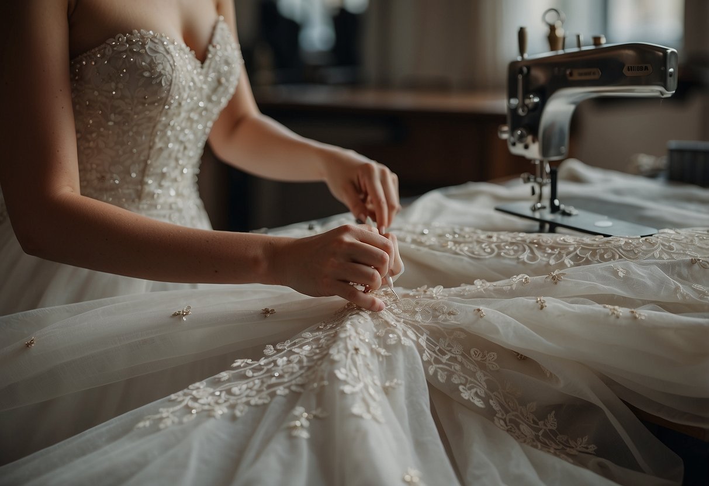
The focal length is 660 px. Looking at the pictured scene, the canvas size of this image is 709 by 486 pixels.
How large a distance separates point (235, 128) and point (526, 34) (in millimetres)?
638

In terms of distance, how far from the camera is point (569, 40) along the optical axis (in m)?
4.33

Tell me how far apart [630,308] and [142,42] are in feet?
2.60

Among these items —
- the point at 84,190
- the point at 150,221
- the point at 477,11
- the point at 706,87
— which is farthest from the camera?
the point at 477,11

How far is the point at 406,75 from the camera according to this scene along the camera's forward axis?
5281 mm

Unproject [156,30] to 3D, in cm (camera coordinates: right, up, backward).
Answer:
(-32, 34, -106)

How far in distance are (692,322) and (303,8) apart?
5.33 m

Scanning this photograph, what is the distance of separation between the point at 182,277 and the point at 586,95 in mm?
759

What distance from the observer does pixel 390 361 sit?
715mm

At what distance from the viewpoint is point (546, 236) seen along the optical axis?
3.21 feet

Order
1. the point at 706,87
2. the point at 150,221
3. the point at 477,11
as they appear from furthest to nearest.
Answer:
the point at 477,11
the point at 706,87
the point at 150,221

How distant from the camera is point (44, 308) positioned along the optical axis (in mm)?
913

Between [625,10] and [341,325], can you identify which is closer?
[341,325]

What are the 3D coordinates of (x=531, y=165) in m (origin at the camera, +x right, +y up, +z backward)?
(0.73, 0.32, -2.75)

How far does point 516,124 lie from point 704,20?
3271 mm

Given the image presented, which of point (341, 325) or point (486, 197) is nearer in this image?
point (341, 325)

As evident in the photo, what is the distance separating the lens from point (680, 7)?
4.01 m

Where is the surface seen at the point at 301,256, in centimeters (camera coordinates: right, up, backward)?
(-7, -2, -82)

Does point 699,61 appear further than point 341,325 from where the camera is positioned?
Yes

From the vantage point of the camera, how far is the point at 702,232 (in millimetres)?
952

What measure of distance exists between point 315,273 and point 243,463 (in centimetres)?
28

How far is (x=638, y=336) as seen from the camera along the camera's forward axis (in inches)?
27.8

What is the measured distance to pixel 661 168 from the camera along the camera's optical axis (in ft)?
6.05
